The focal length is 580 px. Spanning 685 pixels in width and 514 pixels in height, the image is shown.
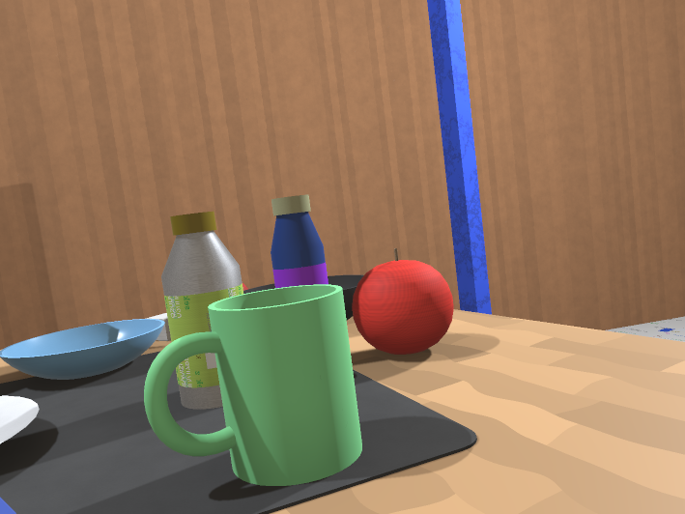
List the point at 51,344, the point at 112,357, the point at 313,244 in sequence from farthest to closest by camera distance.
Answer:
the point at 51,344, the point at 112,357, the point at 313,244

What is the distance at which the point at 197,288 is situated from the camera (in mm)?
377

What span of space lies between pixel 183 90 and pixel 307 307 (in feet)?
9.02

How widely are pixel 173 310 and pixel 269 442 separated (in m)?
0.16

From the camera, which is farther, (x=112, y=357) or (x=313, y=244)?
(x=112, y=357)

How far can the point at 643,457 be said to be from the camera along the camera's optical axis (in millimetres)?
249

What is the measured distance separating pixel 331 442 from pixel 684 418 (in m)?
0.17

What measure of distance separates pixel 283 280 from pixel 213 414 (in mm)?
119

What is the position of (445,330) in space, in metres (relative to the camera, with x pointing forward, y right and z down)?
(0.453, 0.081, 0.058)

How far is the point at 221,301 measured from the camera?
294 mm

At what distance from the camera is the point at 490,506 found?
0.22 metres

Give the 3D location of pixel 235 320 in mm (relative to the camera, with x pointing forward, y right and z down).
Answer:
(257, -48, 28)

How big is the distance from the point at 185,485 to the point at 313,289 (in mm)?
115

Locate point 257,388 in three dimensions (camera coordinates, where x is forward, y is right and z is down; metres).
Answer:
(0.257, -0.038, 0.059)

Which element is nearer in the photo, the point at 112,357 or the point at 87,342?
the point at 112,357

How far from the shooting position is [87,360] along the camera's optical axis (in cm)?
48.8

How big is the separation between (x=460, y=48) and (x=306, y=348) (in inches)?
56.93

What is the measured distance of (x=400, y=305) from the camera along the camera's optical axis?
43.0cm

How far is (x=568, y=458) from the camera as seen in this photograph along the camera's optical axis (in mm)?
256

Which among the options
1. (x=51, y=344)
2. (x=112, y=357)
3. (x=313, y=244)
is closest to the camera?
(x=313, y=244)

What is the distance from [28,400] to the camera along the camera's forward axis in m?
0.40

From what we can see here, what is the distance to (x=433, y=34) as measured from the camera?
5.149ft

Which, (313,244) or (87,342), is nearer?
(313,244)
